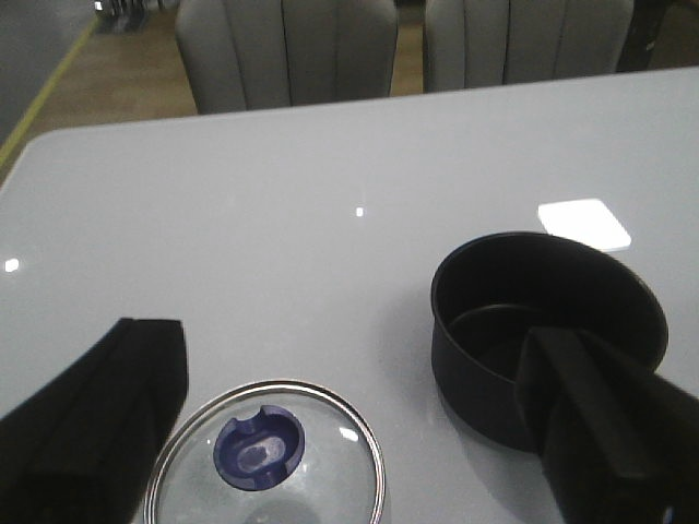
The surface at (356, 34) sits 48.1 inches from the camera.
The real-world distance between the surface at (201, 301) and the surface at (490, 235) is approximately 11.5 inches.
With the surface at (622, 430) set to zero depth, the surface at (201, 301) sits at 18.2 inches.
The camera's distance to the surface at (461, 314) comes out to 19.8 inches.
The surface at (260, 508) has a depth from the camera of 15.1 inches.
The z-distance from the camera to the surface at (490, 235) is 18.4 inches.
